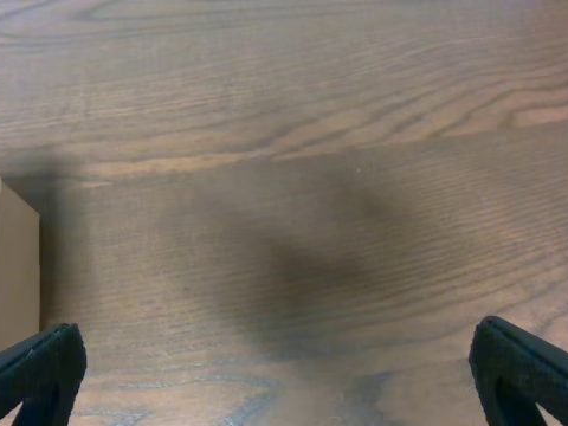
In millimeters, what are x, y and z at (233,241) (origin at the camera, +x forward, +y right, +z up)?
(299, -39, -23)

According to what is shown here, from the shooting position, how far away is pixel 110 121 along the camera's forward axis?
358mm

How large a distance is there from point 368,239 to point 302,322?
83mm

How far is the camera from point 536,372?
0.07 metres

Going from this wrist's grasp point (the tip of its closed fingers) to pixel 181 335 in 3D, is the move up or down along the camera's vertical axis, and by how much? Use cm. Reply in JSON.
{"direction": "down", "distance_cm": 5.1}

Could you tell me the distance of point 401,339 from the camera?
0.27m

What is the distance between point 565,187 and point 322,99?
0.719 feet

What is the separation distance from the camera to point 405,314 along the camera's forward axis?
273 millimetres

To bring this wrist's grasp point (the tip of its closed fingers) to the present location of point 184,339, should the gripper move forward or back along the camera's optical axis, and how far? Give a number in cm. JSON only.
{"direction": "forward", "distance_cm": 16.8}

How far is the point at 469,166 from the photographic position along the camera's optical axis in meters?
0.34

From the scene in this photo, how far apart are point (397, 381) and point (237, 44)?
0.35 metres

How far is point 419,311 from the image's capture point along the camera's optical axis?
0.900ft

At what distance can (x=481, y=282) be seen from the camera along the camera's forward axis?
0.936ft

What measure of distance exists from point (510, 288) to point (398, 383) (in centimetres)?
11.1

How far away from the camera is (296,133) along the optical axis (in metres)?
0.35

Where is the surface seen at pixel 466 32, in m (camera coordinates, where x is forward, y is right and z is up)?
(0.421, 0.198, 0.196)

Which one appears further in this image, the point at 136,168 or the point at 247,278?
the point at 136,168

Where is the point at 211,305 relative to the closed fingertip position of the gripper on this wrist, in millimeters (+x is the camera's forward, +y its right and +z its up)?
(180, -48, -32)

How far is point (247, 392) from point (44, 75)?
1.225 feet

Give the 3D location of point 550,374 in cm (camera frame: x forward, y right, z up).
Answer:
(7.0, 4.7, -2.9)

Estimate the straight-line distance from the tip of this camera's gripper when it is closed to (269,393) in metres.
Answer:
0.17

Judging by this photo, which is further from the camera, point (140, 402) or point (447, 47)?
point (447, 47)

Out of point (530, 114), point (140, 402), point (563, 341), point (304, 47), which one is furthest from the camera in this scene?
point (304, 47)

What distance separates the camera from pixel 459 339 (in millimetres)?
266

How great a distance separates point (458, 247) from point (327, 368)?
13.6 centimetres

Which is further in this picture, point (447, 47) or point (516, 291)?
point (447, 47)

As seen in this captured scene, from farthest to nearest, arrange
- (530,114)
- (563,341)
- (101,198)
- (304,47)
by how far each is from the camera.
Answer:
(304,47) > (530,114) > (101,198) > (563,341)
